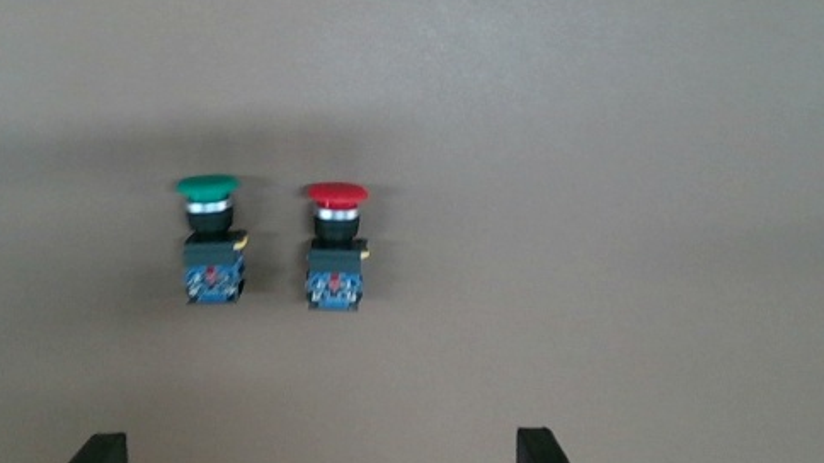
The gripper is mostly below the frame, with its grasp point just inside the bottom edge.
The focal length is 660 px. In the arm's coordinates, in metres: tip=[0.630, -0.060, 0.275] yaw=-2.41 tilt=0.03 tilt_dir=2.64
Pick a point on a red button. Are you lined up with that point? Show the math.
Red button: at (337, 240)
Going straight down, the gripper lands at: (341, 237)
Gap right in the image ≈ -0.003 m
Gap up in the image ≈ -0.003 m
Image right, in the arm's axes = (cos(yaw), sin(yaw)) = (cos(-2.41), sin(-2.41)) = (-0.744, -0.668)
Image up, in the arm's axes = (-sin(yaw), cos(yaw)) = (0.668, -0.744)
Move = gap right × image right + gap up × image up = -0.003 × (-0.744, -0.668) + (-0.003) × (0.668, -0.744) = (0.000, 0.004) m
Goal = tip + move = (0.630, -0.060) + (0.000, 0.004) = (0.630, -0.056) m
Distance to move = √(0.000² + 0.004²) = 0.004 m
Lined up (within 0.02 m)? 0.004 < 0.02, so yes
